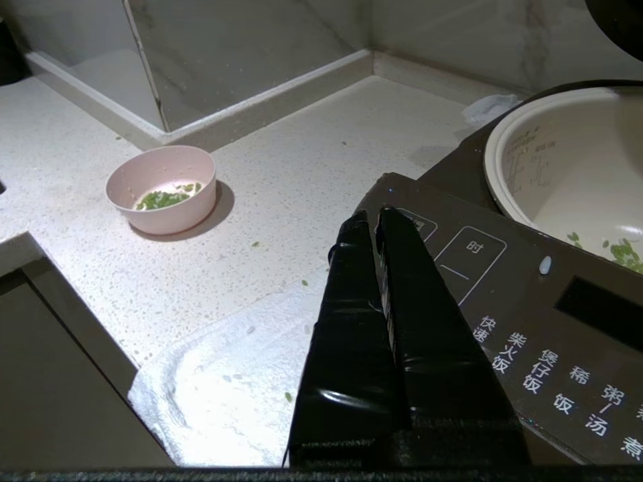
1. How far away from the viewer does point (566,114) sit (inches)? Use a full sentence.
Point (566,114) is at a depth of 12.1in.
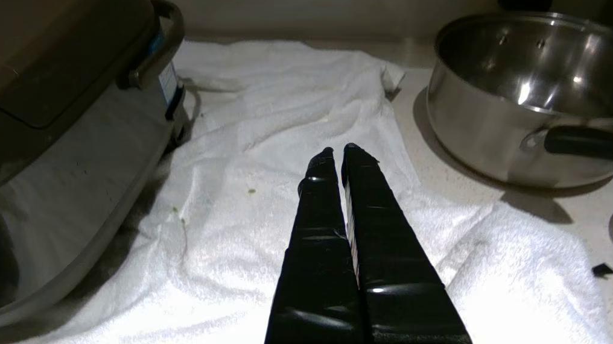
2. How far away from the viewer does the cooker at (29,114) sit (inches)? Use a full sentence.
The cooker at (29,114) is at a depth of 9.8in.
